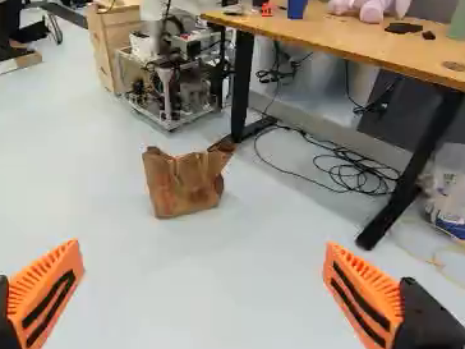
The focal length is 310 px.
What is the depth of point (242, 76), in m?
1.51
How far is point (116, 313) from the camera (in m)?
1.00
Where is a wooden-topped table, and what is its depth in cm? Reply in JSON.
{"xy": [357, 42], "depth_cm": 97.5}
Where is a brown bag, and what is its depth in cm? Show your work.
Position in the image: (184, 183)
Edges: (146, 184), (221, 175)
Apparent size = sqrt((221 - 146)**2 + (184 - 175)**2) = 76 px
Physical size ~ 31.1 cm
Distance from the camera = focal length * physical size / apparent size = 310 * 31.1 / 76 = 126.9 cm
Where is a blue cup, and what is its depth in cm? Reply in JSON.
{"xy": [298, 0], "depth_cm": 114.4}
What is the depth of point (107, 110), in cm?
207.0
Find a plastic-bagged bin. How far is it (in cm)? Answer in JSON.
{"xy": [463, 193], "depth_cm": 115.5}
